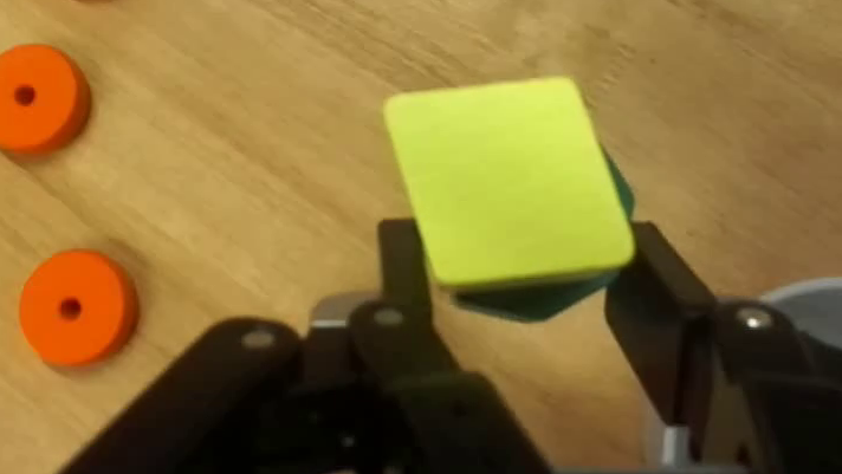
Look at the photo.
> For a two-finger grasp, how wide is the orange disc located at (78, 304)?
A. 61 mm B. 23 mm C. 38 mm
C
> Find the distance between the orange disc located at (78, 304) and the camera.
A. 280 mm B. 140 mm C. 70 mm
A
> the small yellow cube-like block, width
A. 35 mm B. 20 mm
A
